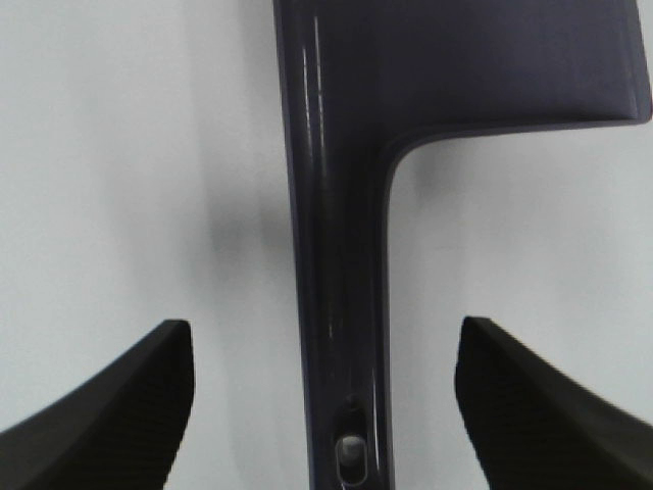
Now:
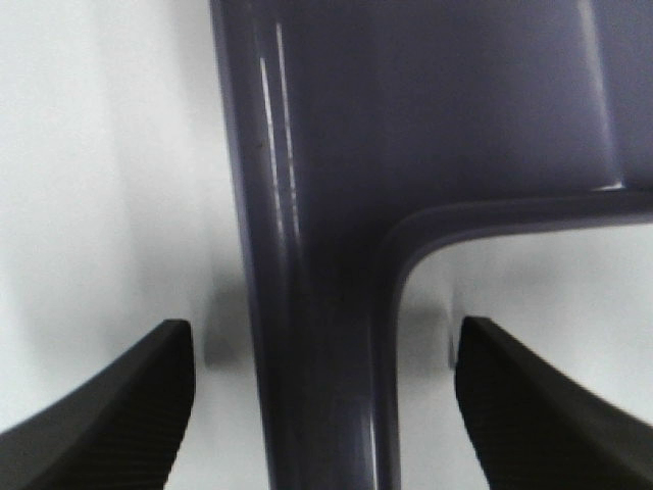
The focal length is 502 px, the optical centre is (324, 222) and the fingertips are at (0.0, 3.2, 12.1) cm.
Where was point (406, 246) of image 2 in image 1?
[396, 148]
